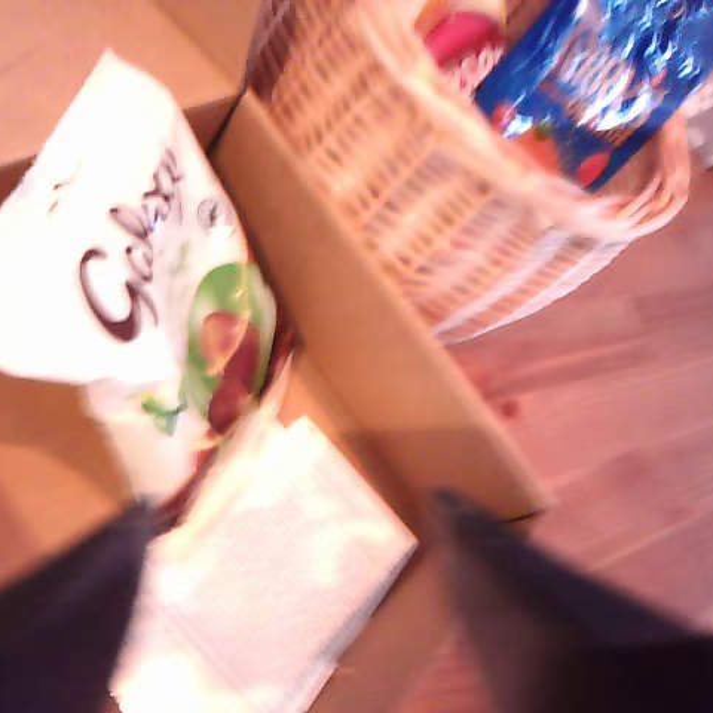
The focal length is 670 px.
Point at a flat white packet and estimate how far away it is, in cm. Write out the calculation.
Position in the image: (275, 581)
Edge pixels: (169, 533), (343, 651)
Apparent size = √((343 − 169)² + (651 − 533)²) = 210 px
Physical size ≈ 8.3 cm
Distance = focal length × physical size / apparent size = 670 × 8.3 / 210 = 26.5 cm
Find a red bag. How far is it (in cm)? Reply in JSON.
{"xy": [461, 30], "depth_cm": 25.2}
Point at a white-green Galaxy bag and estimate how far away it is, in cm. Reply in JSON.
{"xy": [143, 284], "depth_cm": 20.4}
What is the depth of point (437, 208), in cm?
25.2
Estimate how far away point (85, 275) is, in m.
0.192
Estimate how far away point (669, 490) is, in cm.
39.1
